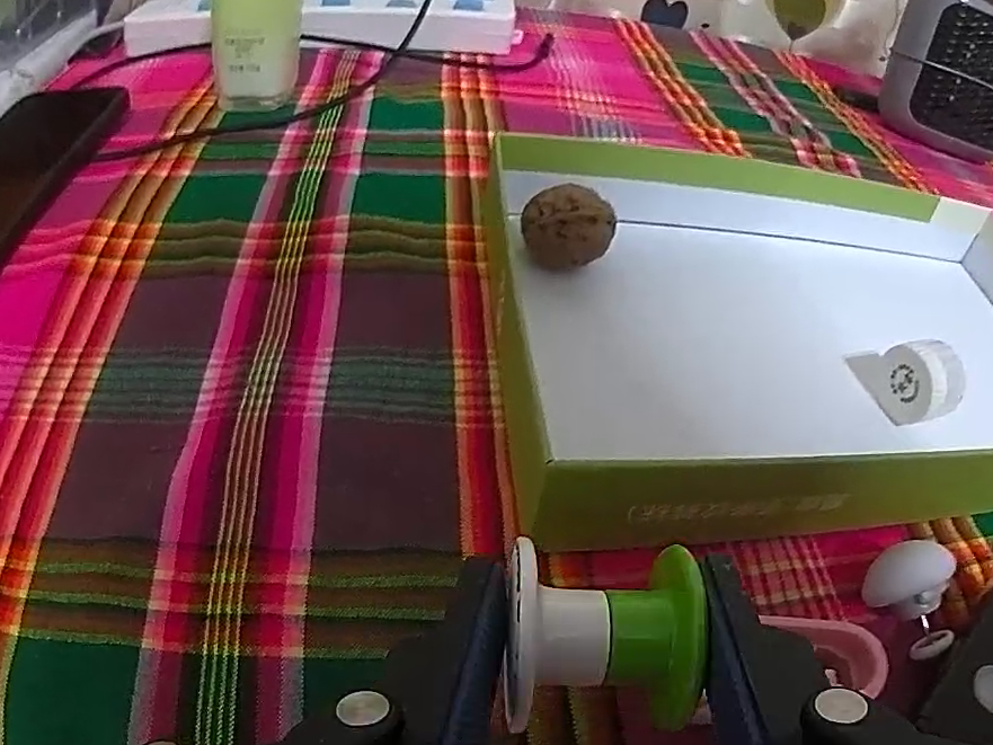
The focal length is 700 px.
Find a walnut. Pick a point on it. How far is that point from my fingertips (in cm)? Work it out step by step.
Where the fingertips would meet: pixel (595, 579), depth ≈ 13.1 cm
Walnut: pixel (567, 225), depth ≈ 22.7 cm
Forward = object depth - fingertip depth = 22.7 - 13.1 = 9.6 cm
Right of the fingertips ≈ -1.0 cm
Down from the fingertips ≈ -9.2 cm
Total distance = √(forward² + right² + down²) = √(9.6² + (-1.0)² + (-9.2)²) = 13.3 cm
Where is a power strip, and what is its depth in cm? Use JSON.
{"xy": [373, 11], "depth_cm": 35.0}
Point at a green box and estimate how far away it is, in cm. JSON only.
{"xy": [824, 496], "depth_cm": 17.1}
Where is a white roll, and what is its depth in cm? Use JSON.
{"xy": [909, 380], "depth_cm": 21.5}
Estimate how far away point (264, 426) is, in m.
0.170
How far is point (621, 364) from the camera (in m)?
0.214
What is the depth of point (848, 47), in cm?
56.2
